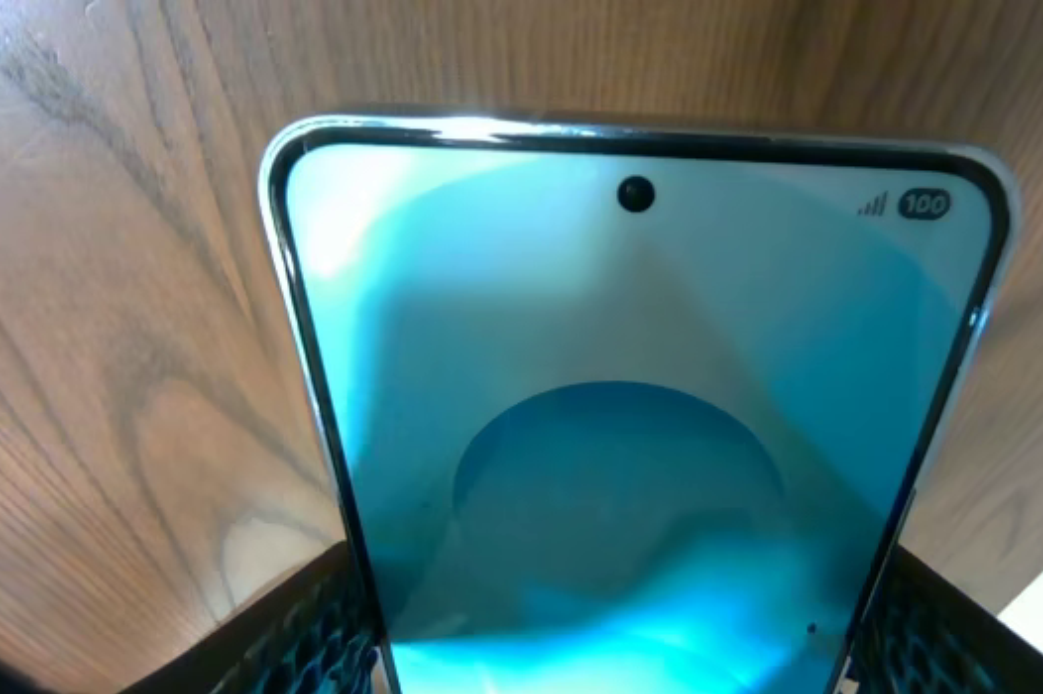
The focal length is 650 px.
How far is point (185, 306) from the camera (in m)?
0.22
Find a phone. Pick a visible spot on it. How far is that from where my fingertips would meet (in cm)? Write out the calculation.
Where the fingertips would meet: pixel (599, 585), depth ≈ 9.5 cm
Phone: pixel (637, 324), depth ≈ 7.1 cm
Ahead = object depth − fingertip depth = 7.1 − 9.5 = -2.4 cm
Right of the fingertips ≈ 0.4 cm
Down from the fingertips ≈ -3.7 cm
Total distance = √(ahead² + right² + down²) = √((-2.4)² + 0.4² + (-3.7)²) = 4.4 cm
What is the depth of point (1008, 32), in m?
0.20
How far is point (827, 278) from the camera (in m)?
0.07
